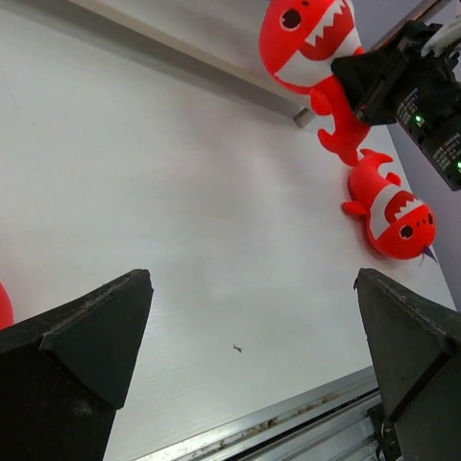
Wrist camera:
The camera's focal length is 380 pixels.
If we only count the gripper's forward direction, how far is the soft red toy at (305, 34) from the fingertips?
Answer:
Approximately 13.2 in.
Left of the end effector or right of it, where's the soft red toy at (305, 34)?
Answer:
Right.
